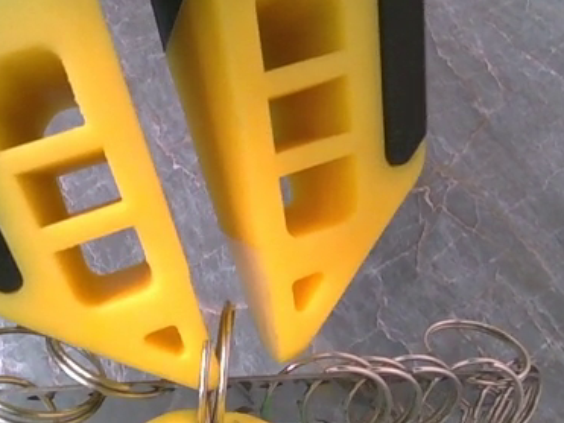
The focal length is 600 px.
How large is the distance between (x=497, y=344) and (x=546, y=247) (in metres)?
0.057

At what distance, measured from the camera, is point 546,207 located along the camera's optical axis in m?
0.299

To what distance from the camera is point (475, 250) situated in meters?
0.283

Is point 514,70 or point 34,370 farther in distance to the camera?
point 514,70

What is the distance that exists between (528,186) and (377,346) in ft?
0.386

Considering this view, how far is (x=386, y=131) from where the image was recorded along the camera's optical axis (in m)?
0.084

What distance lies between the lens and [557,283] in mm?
276

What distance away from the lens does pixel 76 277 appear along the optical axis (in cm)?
7.9

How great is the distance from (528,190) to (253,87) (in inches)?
10.22

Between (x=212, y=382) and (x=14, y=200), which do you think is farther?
(x=212, y=382)

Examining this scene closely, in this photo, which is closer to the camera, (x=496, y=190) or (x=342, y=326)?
(x=342, y=326)

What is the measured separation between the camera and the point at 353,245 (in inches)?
3.52

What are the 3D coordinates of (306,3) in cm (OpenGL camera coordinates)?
(0.3, 2.6, -7.7)

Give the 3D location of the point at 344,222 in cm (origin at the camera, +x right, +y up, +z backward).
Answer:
(0.9, -0.2, -8.7)

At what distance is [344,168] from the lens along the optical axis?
0.283 ft

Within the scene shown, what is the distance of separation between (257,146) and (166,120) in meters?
0.244

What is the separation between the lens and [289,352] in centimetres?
9.3
